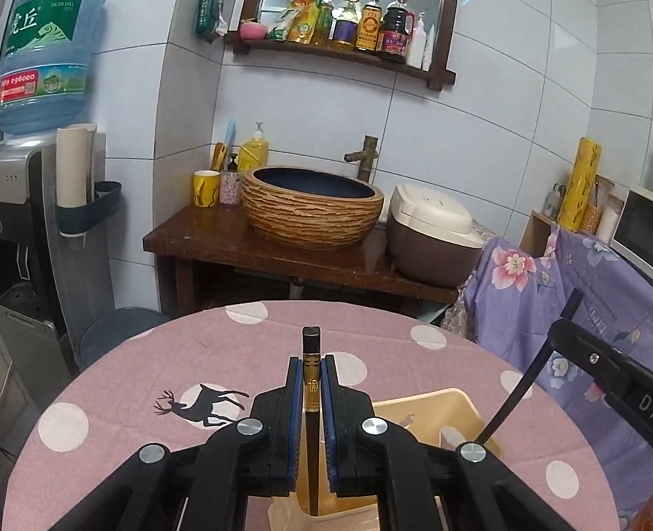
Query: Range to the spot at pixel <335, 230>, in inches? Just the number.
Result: 28.7
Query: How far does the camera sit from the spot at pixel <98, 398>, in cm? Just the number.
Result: 28.0
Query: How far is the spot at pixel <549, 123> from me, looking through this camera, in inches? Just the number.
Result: 37.1
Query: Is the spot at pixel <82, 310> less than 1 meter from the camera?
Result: yep
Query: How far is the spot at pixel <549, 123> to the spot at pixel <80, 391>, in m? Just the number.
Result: 1.554
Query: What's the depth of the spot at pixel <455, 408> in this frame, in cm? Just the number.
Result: 20.8
